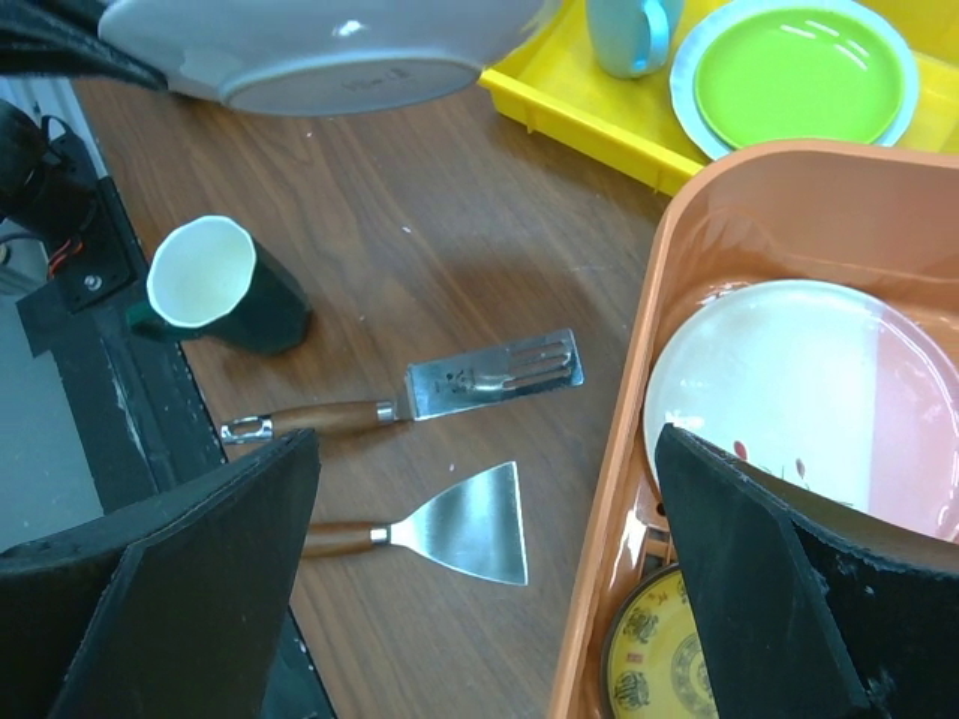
Question: Is the statement 'the pale-blue handle is to the left of the gripper, as the camera sees it' false or true?
Answer: false

Question: If the photo were mistakenly rotated 180 degrees and then flipped left-to-right, which side of centre would the pale-blue handle be on, left or right?
Answer: right

